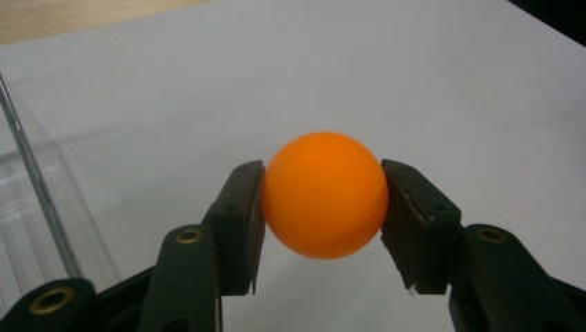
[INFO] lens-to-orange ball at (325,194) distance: 0.070 m
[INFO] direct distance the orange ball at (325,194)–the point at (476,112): 0.291 m
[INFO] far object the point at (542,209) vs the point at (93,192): The point at (542,209)
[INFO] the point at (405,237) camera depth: 0.077 m
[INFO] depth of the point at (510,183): 0.254 m
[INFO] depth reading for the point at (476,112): 0.295 m
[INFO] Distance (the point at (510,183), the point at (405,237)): 0.236 m
